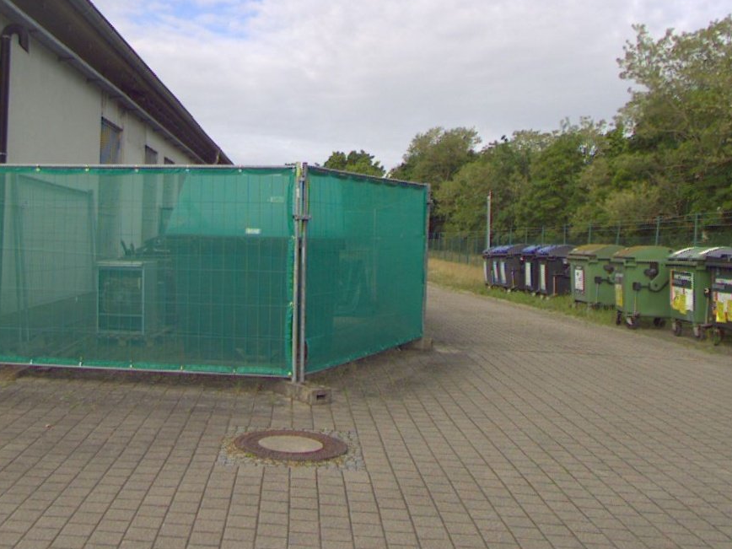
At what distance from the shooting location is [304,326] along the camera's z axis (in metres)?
7.68

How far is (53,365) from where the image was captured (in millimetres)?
7825

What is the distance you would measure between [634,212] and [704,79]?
859 cm

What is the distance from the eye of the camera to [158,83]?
15153 mm

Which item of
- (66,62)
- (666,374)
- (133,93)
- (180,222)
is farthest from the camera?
(133,93)

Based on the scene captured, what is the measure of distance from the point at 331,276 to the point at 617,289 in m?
8.99

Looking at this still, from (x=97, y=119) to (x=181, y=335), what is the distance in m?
5.54

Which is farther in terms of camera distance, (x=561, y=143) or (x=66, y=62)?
(x=561, y=143)

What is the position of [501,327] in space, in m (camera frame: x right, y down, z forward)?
(1.97, 0.77, 13.35)

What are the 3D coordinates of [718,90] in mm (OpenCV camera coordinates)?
(17331, -9004, 45509)

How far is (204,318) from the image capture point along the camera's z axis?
8.63 meters

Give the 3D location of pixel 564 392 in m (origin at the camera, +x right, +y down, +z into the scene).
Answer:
(1.77, 1.04, 8.24)

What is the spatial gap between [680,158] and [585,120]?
91.2 ft

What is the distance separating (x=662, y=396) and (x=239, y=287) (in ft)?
12.9

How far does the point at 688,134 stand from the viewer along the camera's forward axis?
164 ft

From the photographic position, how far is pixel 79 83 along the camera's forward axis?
11615mm

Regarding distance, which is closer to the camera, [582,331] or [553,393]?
[553,393]

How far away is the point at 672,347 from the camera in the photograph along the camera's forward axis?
12047 millimetres

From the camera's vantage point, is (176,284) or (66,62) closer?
(176,284)

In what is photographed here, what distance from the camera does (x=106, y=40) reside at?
11.4m

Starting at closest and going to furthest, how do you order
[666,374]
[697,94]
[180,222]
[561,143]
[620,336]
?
[180,222] → [666,374] → [620,336] → [697,94] → [561,143]

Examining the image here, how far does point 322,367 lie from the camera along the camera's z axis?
28.2 ft

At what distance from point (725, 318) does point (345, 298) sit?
23.1 feet
